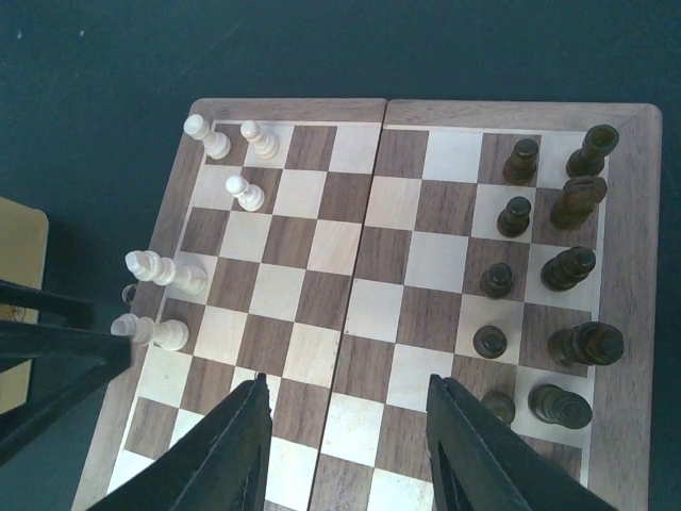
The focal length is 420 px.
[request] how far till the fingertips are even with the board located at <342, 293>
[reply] 12.6 centimetres
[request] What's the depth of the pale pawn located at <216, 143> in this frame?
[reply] 26.8 centimetres
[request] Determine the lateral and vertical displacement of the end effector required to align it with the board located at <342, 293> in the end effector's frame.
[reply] 0.2 centimetres to the left and 4.7 centimetres down
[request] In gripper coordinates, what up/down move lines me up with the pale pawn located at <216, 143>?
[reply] 2.0 centimetres up
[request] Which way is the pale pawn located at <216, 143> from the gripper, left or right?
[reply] Left
